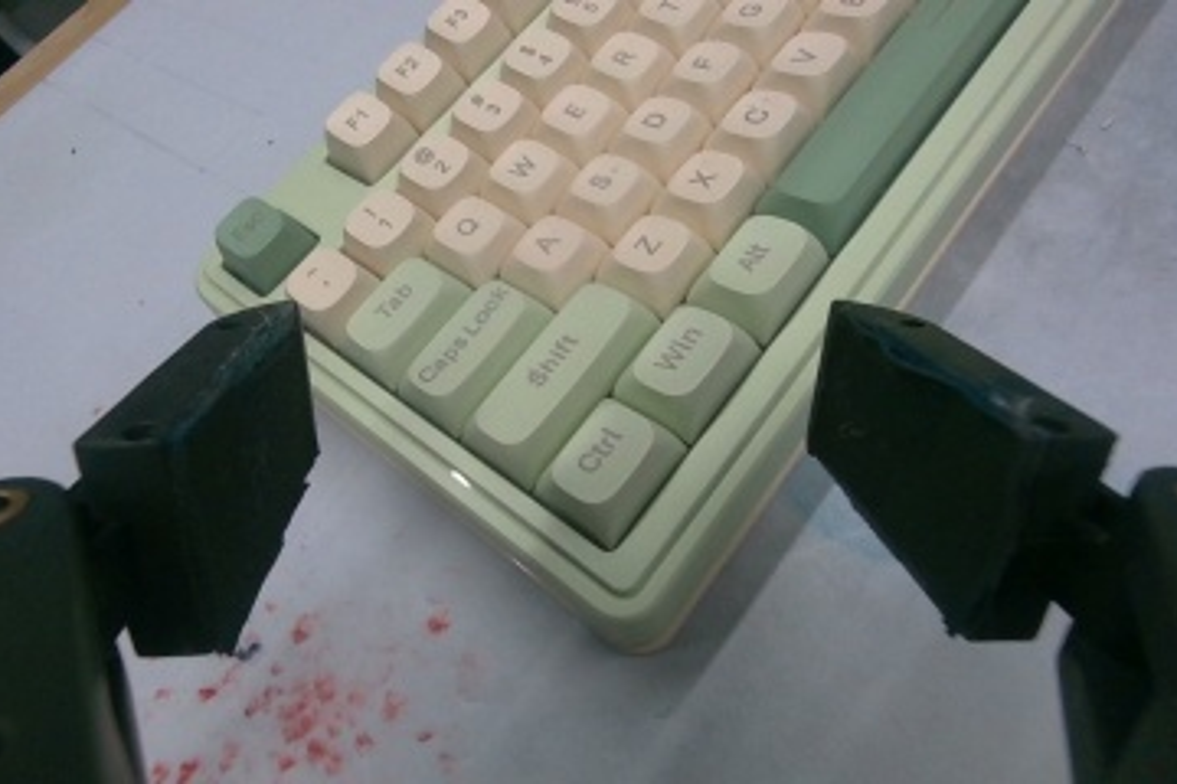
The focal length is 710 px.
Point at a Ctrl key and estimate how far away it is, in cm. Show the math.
Pixel: (609, 468)
Edges: (572, 521), (649, 419)
Span in the image = √((649 − 572)² + (521 − 419)²) = 128 px
Physical span ≈ 2.2 cm
Distance from the camera = focal length × physical span / span in the image = 710 × 2.2 / 128 = 12.2 cm
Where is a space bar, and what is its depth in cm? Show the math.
Pixel: (828, 187)
Edges: (858, 81), (926, 133)
Span in the image = √((926 − 858)² + (133 − 81)²) = 86 px
Physical span ≈ 1.7 cm
Distance from the camera = focal length × physical span / span in the image = 710 × 1.7 / 86 = 14.0 cm
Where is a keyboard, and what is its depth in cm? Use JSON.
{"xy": [567, 236], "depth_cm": 14.5}
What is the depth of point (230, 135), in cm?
25.9
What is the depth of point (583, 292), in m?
0.138
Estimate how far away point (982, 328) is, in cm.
14.0
